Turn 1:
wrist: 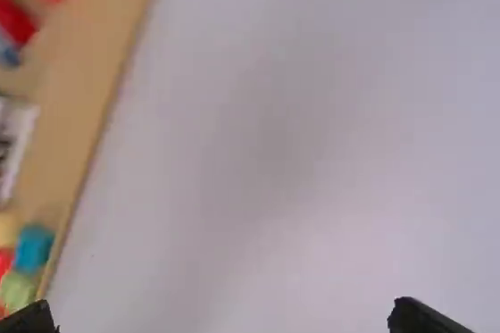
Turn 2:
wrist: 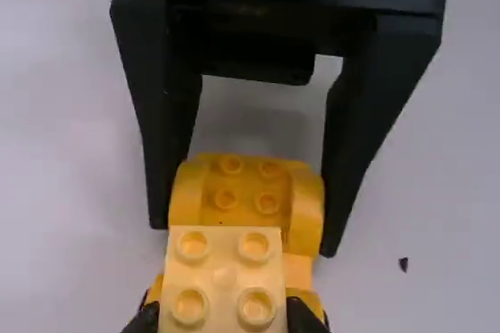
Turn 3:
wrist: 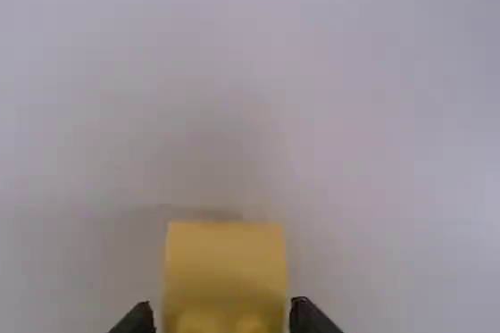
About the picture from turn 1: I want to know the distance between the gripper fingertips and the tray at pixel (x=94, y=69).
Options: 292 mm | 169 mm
292 mm

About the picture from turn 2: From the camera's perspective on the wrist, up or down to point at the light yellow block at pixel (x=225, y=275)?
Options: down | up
up

